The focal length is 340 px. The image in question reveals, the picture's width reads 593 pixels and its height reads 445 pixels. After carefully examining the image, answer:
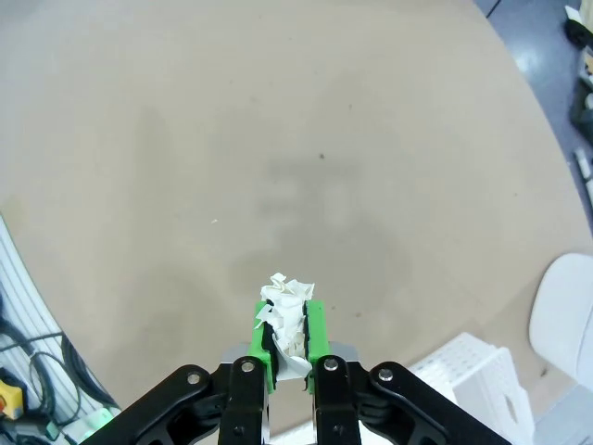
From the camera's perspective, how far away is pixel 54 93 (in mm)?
281

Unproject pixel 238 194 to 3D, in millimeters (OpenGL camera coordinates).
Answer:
(-52, 32, -297)

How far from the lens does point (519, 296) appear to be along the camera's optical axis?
0.31 metres

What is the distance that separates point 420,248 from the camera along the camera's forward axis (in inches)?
11.97

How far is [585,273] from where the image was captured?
250 mm

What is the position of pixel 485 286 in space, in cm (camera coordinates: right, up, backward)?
(19.7, -5.8, -30.9)

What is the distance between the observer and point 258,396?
85 mm

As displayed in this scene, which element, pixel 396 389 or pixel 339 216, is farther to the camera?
pixel 339 216

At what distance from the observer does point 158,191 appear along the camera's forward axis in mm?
295

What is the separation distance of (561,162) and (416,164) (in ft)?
0.64

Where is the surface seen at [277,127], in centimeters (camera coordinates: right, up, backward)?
(-1.7, 9.1, -29.1)

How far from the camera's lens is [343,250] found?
0.994 feet

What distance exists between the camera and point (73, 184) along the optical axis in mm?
293

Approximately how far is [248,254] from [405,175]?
0.527ft

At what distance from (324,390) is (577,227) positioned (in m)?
0.40

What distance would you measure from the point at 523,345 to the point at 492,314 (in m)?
0.07

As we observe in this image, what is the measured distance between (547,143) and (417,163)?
0.17 meters

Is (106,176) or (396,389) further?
(106,176)

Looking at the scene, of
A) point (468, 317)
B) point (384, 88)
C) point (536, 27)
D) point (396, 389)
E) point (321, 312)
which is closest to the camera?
point (396, 389)

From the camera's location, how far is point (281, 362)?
0.13 metres

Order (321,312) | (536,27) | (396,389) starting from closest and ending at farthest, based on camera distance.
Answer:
(396,389) < (321,312) < (536,27)

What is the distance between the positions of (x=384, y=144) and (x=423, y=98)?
0.06m

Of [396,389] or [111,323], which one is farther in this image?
[111,323]
